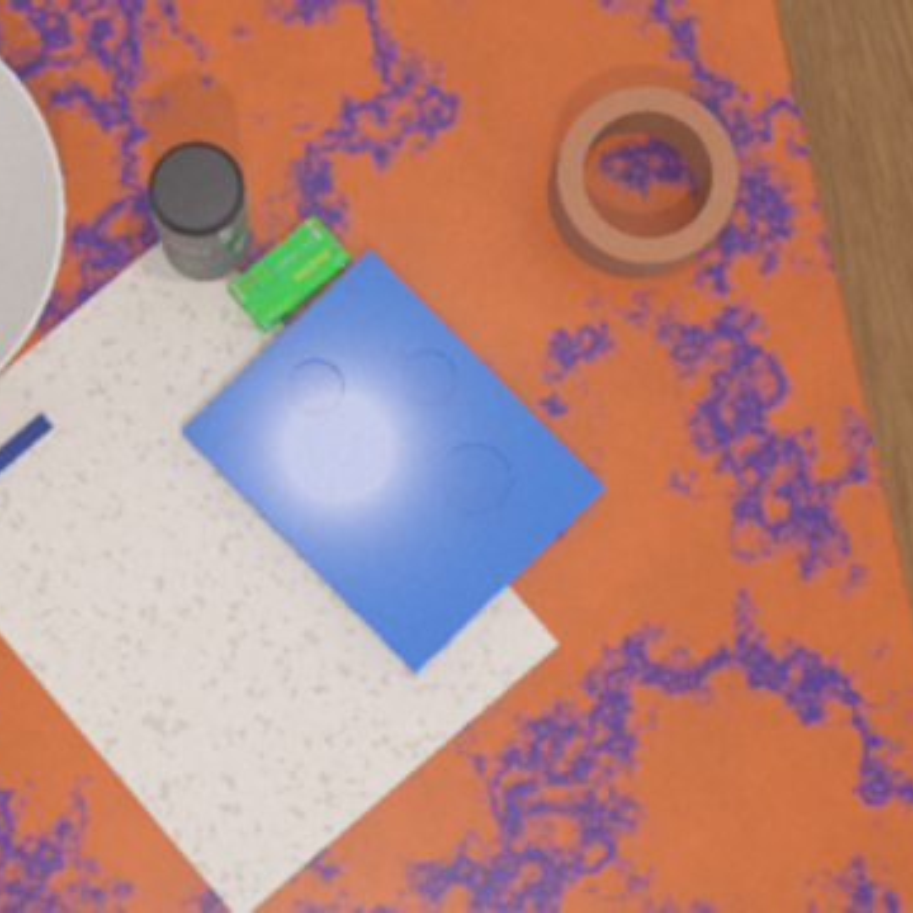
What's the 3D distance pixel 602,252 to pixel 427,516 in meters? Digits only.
0.184
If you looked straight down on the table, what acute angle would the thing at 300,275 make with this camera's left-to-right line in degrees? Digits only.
40
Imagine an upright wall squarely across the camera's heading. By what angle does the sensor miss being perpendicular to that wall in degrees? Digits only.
8
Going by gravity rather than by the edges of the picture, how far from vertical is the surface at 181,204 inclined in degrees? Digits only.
90
